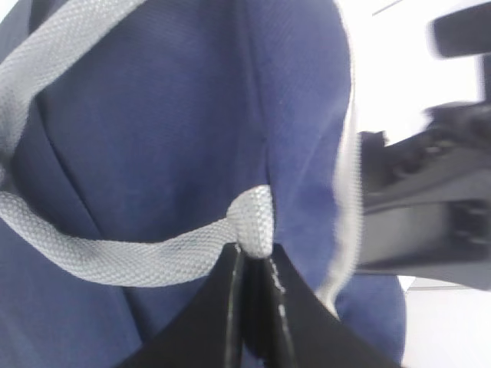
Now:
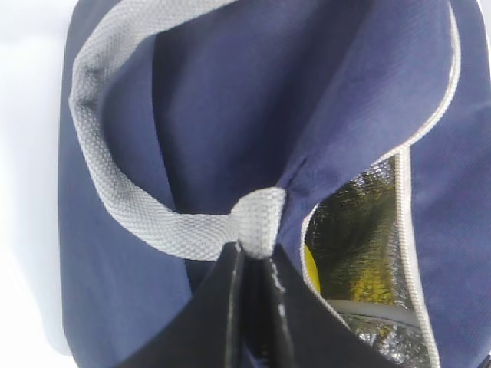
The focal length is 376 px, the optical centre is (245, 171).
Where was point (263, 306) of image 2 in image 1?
on the gripper
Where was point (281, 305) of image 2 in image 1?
on the gripper
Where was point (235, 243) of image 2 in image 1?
moved
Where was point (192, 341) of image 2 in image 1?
on the gripper
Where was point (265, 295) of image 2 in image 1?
on the gripper
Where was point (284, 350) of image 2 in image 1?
on the gripper
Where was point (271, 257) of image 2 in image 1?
on the gripper
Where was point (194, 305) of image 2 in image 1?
on the gripper
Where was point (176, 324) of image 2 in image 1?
on the gripper
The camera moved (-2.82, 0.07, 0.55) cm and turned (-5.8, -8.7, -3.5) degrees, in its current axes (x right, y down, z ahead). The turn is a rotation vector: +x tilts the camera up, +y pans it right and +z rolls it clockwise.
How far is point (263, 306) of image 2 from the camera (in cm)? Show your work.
Match in image 1: it moves with the camera, so can't triangulate
Depth ≈ 9.7 cm
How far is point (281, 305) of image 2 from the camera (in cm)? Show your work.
Match in image 1: it moves with the camera, so can't triangulate
Depth ≈ 8.2 cm
